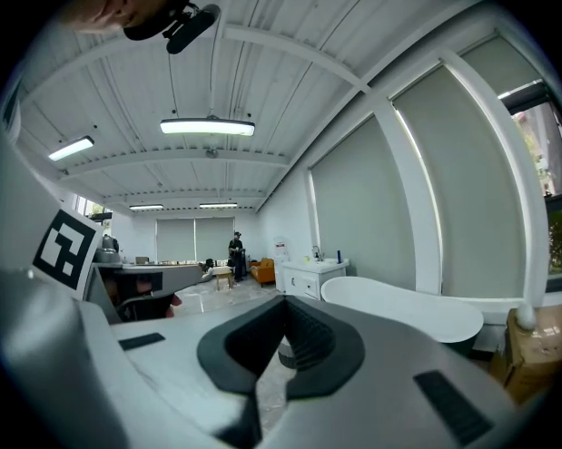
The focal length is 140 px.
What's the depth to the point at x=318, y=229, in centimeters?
Roughly 247.1cm from the viewpoint.
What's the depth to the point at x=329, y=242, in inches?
Estimated at 86.9in.
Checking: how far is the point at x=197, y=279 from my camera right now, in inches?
Approximately 5.7in.
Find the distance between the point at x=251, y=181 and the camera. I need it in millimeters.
About 3752mm from the camera.
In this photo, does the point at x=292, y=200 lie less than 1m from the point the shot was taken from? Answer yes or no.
no
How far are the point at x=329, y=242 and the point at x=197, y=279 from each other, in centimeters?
Estimated: 226.7cm.
